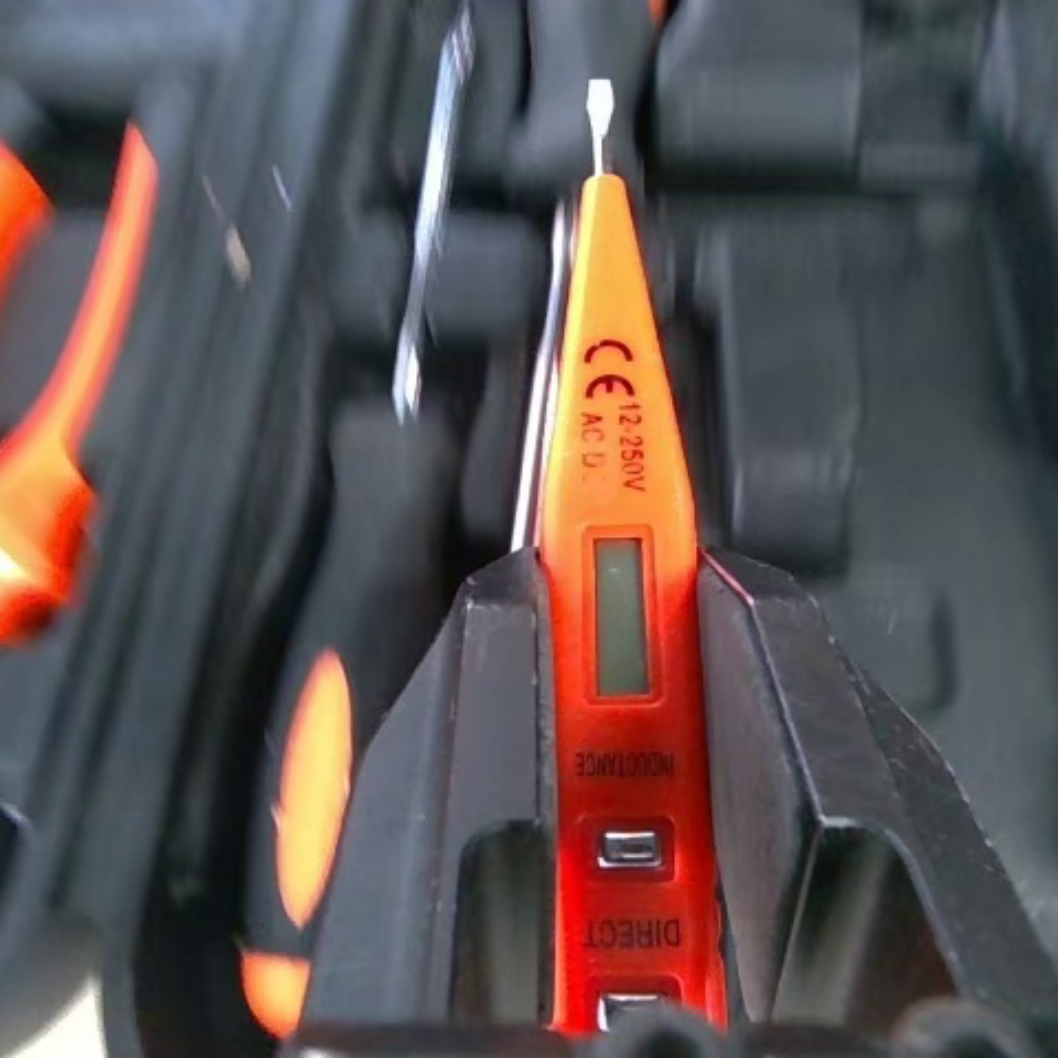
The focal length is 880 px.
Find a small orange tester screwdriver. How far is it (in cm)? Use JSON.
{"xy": [605, 466], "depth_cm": 9.3}
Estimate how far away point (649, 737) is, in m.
0.09
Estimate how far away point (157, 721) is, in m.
0.11
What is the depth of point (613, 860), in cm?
8.3
